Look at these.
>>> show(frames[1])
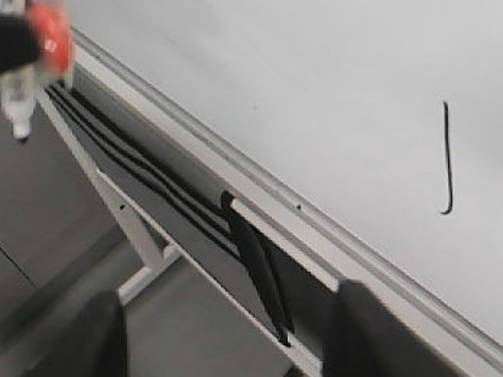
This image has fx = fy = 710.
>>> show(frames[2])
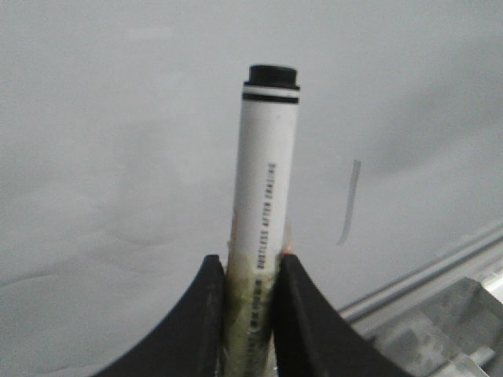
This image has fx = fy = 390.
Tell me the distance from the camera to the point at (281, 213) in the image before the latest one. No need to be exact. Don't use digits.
forty-nine centimetres
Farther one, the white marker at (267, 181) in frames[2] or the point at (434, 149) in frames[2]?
the point at (434, 149) in frames[2]
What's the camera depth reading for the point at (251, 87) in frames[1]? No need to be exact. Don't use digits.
thirty-seven centimetres
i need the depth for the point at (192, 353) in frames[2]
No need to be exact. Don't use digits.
seven centimetres
